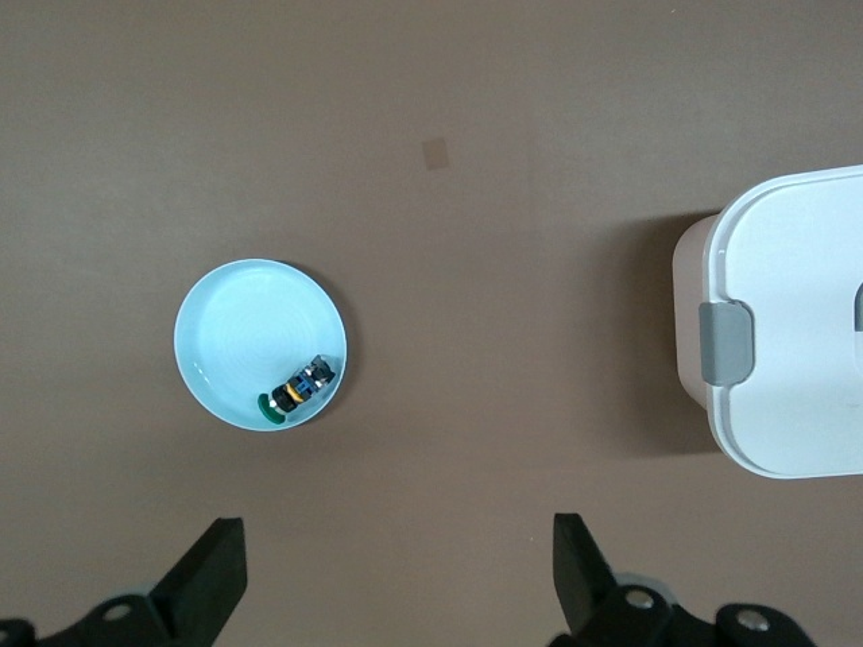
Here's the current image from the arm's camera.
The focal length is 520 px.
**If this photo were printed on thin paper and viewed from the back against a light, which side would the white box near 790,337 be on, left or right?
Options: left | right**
left

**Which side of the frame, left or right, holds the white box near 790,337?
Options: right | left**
right

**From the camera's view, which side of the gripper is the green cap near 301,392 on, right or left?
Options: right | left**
left

